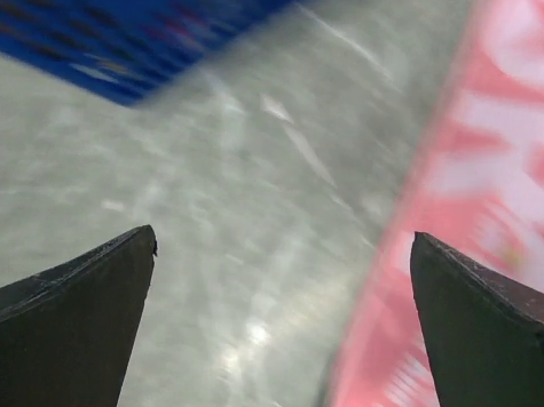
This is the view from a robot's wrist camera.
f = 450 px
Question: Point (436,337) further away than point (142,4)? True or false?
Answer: false

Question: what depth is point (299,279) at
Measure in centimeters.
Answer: 35.7 cm

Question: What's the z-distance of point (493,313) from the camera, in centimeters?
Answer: 8.4 cm

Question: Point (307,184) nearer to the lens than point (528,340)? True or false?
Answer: false

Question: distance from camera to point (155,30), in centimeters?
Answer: 35.7 cm

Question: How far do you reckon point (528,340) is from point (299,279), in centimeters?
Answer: 28.9 cm

